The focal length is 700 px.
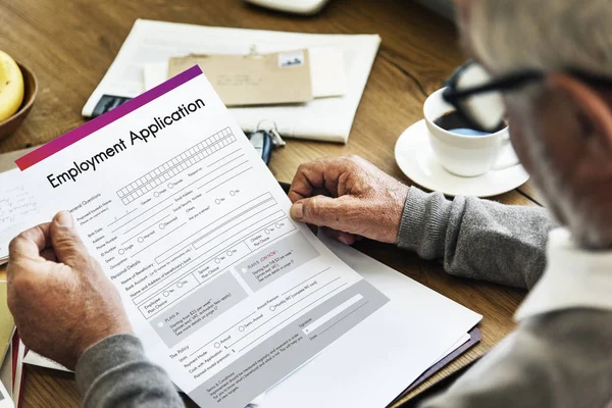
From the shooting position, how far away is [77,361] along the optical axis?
0.78m

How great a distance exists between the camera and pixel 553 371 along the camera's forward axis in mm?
552

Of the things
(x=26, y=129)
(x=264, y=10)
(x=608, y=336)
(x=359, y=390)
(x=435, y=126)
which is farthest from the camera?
(x=264, y=10)

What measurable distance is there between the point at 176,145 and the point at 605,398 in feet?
1.89

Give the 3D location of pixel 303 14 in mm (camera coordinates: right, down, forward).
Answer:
(-5, -360, 1340)

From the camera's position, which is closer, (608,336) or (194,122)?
(608,336)

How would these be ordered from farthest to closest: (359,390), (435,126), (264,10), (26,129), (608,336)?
(264,10)
(26,129)
(435,126)
(359,390)
(608,336)

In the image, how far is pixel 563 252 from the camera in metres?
0.60

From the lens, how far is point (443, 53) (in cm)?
126

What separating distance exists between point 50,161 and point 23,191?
192 millimetres

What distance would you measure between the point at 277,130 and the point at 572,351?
66 centimetres

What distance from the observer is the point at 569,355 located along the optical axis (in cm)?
55

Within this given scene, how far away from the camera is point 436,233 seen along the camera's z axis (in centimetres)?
90

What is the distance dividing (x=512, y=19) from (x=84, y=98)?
880 mm

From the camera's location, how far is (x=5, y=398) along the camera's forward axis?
803 mm

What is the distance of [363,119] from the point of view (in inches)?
45.0

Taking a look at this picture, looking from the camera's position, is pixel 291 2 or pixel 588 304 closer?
pixel 588 304

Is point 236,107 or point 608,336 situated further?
point 236,107

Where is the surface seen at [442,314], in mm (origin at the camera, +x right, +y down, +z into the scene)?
(167, 136, 862)

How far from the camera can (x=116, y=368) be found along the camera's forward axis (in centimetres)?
74

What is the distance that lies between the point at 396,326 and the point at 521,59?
43 centimetres

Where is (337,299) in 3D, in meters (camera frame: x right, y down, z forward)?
(0.04, 0.12, 0.87)

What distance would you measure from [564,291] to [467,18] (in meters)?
0.24
